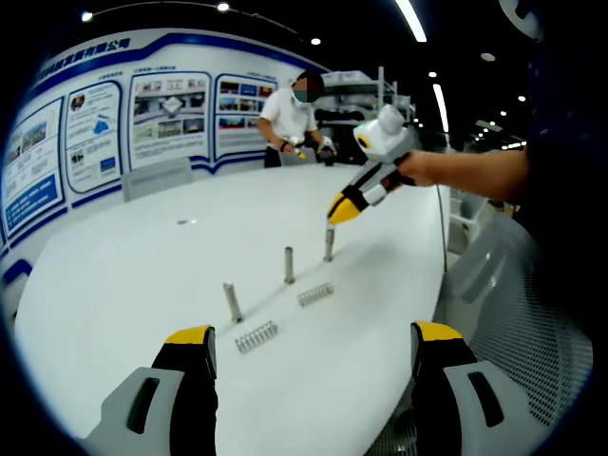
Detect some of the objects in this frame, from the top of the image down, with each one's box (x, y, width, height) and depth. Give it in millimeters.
1. gray mesh chair: [122, 158, 72, 44]; 770 mm
2. metal cylindrical peg: [324, 225, 11, 37]; 334 mm
3. metal cylindrical peg: [284, 247, 10, 37]; 276 mm
4. metal spring: [297, 283, 37, 24]; 273 mm
5. metal cylindrical peg: [223, 283, 20, 40]; 222 mm
6. metal spring: [235, 320, 42, 33]; 211 mm

